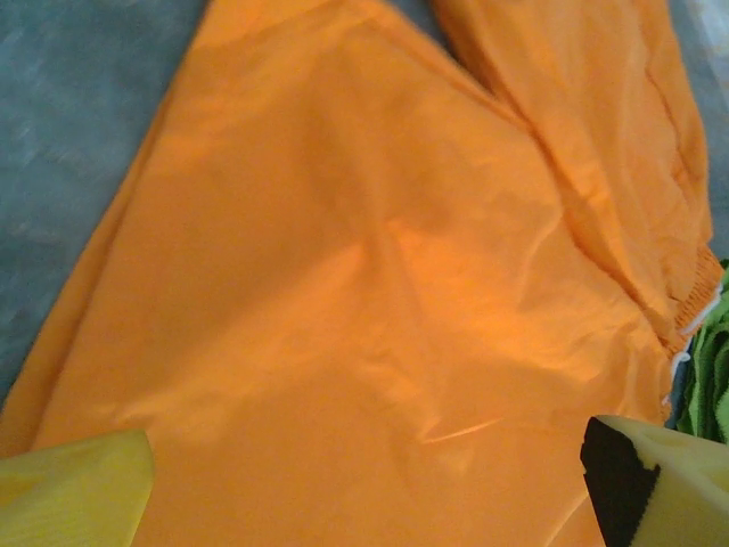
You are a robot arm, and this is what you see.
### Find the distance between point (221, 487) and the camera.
18.0 centimetres

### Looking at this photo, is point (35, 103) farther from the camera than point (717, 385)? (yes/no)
no

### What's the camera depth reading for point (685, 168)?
48.5 centimetres

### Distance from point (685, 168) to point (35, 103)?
57.7 centimetres

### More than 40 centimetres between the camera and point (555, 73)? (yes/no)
no

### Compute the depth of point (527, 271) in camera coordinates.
26.7 centimetres

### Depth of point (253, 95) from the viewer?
19.1 centimetres

